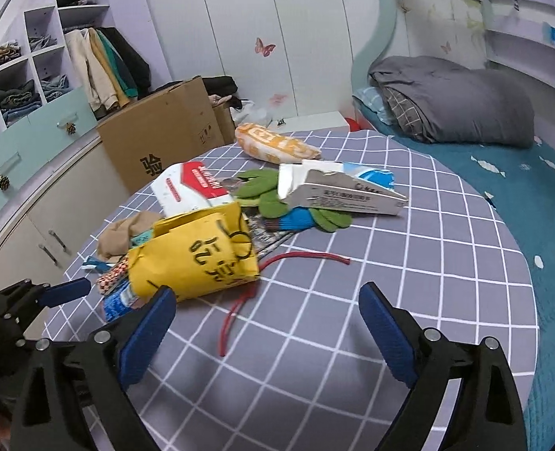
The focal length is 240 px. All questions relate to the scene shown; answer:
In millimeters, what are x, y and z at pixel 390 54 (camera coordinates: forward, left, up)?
(1088, -711, 1043)

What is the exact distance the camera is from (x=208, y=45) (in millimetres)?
1123

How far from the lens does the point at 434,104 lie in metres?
0.726

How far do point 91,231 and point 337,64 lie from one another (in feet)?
5.172

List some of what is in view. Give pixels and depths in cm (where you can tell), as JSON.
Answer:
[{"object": "red string", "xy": [241, 300]}, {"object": "yellow paper bag", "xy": [196, 258], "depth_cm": 15.0}]

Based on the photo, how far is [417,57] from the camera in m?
1.000

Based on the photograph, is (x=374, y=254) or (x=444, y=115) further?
(x=444, y=115)

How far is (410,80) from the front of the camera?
0.817 metres

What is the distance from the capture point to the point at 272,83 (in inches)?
51.36

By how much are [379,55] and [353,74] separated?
0.226 metres

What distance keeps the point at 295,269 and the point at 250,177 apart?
121mm

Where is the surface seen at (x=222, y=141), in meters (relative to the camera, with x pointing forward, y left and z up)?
(1.164, 0.277, 0.430)

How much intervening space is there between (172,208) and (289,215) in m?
0.115

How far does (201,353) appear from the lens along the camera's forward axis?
5.97 inches

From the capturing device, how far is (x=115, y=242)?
0.241m

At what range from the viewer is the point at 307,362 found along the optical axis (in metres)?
0.136

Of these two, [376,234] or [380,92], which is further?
[380,92]
